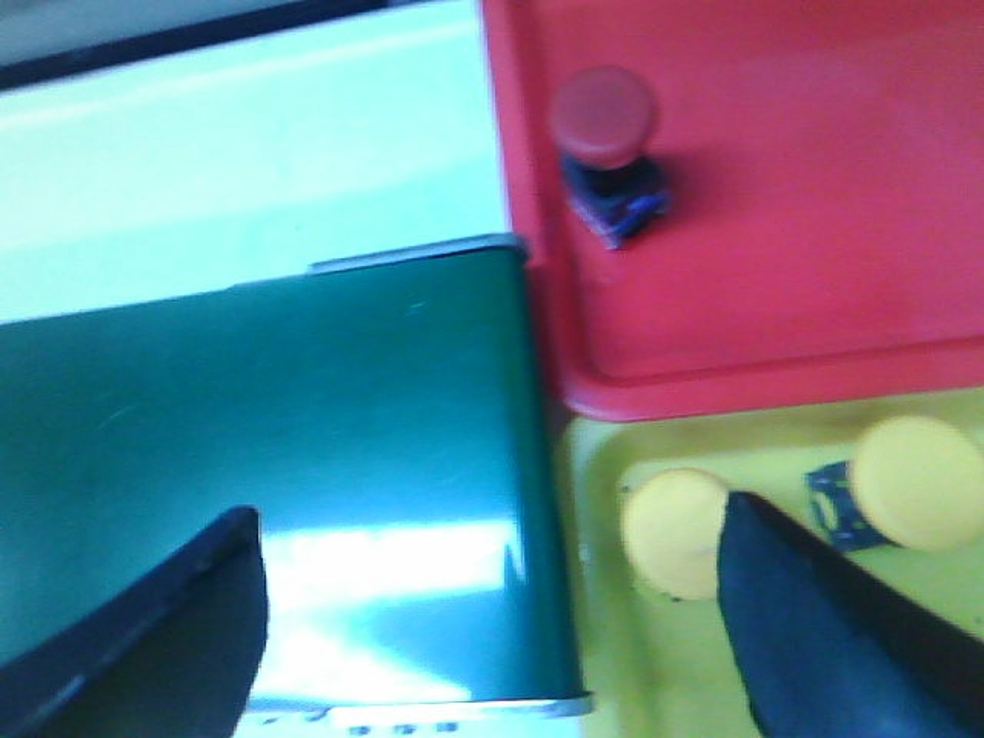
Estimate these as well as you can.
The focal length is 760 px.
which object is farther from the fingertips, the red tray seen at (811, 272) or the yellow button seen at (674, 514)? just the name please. The red tray.
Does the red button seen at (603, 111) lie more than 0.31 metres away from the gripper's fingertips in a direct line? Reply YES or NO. NO.
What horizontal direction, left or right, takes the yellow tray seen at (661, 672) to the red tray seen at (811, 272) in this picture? Right.
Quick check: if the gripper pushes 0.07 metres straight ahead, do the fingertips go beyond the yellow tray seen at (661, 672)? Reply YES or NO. NO.
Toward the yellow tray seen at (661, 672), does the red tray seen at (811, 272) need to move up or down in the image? Down.
